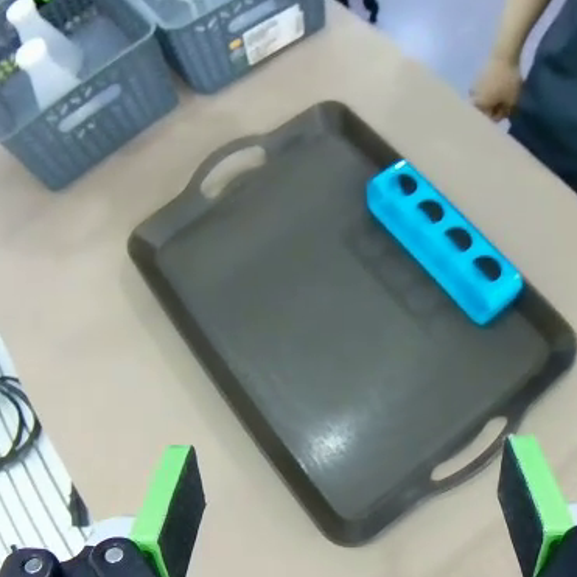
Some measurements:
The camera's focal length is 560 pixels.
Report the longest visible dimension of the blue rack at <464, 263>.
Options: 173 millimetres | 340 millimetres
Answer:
173 millimetres
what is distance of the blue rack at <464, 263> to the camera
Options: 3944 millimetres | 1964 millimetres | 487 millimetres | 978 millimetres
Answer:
487 millimetres
